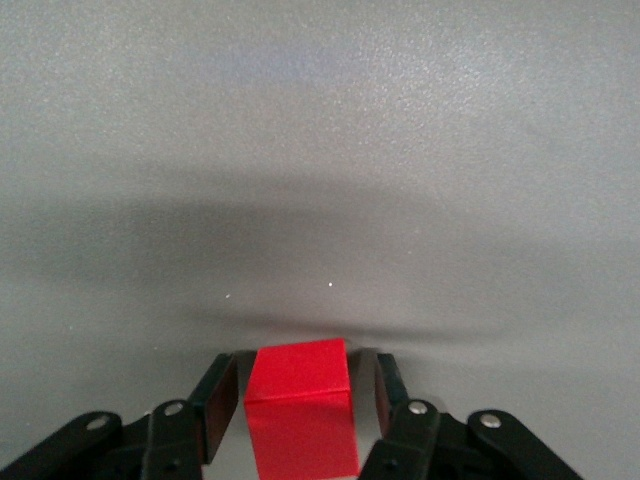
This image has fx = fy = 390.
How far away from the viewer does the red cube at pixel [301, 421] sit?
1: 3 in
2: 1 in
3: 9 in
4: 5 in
4: 5 in
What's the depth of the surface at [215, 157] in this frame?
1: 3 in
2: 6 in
2: 6 in
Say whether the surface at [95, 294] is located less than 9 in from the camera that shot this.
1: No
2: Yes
2: Yes
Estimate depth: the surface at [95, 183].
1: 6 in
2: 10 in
1: 6 in
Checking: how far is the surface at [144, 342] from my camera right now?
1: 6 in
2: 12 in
1: 6 in
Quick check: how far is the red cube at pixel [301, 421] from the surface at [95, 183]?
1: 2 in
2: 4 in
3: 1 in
2: 4 in
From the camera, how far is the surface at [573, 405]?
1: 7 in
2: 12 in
1: 7 in
